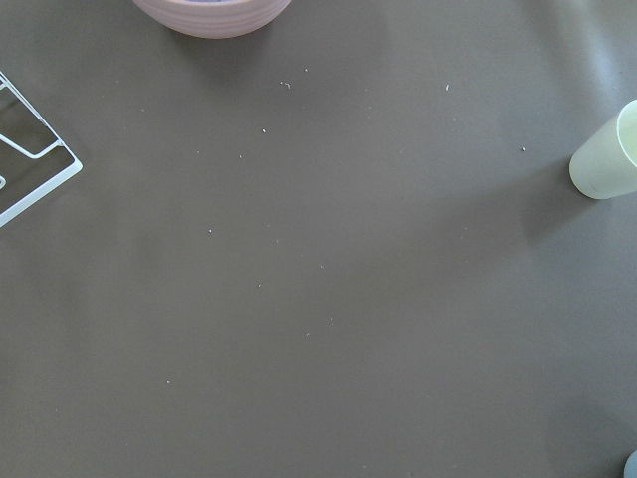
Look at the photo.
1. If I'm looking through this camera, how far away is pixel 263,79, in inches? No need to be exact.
18 inches.
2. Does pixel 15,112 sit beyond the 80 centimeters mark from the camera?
no
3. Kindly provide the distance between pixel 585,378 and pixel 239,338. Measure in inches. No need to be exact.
Just about 12 inches.
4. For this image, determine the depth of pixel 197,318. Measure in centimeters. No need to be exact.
Somewhere near 40 centimeters.
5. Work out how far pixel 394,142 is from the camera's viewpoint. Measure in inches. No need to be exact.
That's 18 inches.
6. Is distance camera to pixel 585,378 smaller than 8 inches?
no
